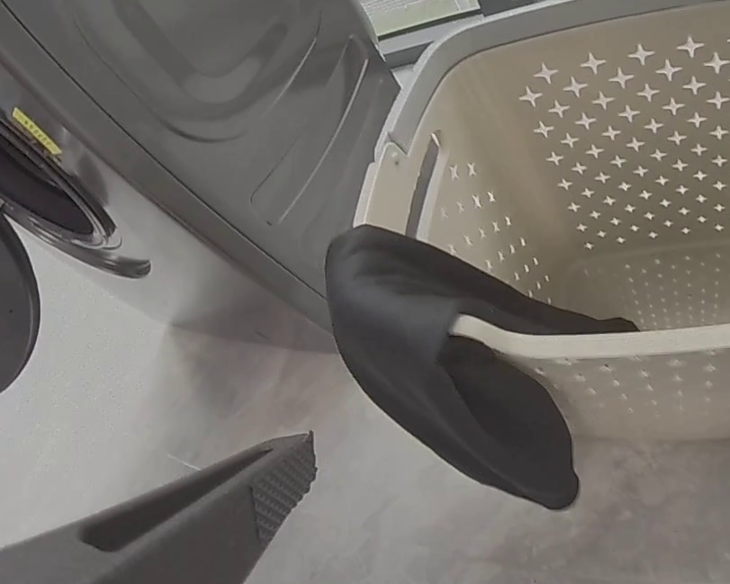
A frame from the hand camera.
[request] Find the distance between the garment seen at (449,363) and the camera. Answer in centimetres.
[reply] 20.9 centimetres
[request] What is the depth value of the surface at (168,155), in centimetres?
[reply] 41.2 centimetres
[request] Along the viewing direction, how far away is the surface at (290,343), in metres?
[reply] 0.727 metres
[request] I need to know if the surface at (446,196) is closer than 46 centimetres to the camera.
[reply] yes
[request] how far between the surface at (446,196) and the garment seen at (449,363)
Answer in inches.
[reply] 7.1 inches
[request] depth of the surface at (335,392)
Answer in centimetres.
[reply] 69.5 centimetres
